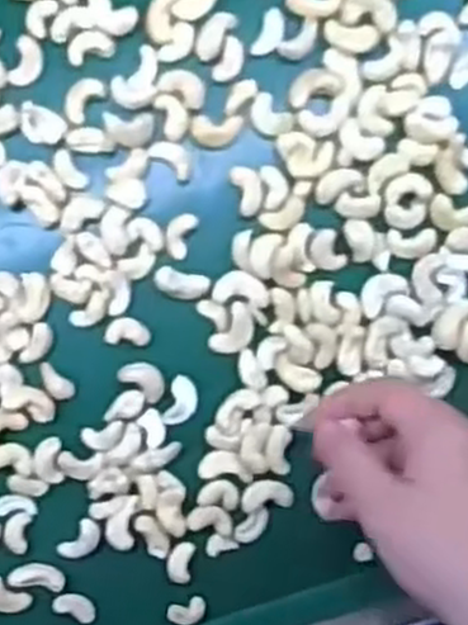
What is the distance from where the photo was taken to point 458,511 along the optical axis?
1.364ft

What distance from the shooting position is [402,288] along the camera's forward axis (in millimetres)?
506

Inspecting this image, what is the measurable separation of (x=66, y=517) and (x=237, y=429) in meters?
0.098

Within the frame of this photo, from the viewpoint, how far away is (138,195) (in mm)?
503

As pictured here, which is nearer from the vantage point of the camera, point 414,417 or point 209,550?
point 414,417

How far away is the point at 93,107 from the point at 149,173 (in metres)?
0.042

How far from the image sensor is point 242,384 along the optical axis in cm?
50.1

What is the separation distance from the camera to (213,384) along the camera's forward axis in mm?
503

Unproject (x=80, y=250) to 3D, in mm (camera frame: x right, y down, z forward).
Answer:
(-76, -30, 497)

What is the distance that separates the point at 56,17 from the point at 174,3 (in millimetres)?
57

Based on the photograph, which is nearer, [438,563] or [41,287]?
[438,563]

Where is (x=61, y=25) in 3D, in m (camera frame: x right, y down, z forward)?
(-0.084, -0.137, 0.503)

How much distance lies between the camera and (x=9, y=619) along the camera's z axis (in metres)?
0.496

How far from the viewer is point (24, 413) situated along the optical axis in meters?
0.495

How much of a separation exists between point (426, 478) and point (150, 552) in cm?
15.1

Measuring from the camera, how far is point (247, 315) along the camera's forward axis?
0.500m

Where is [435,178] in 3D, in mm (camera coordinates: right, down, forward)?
(96, -63, 506)

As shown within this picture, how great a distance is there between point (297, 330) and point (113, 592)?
0.533ft

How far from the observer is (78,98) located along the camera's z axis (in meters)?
0.502

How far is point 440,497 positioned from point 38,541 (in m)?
0.204
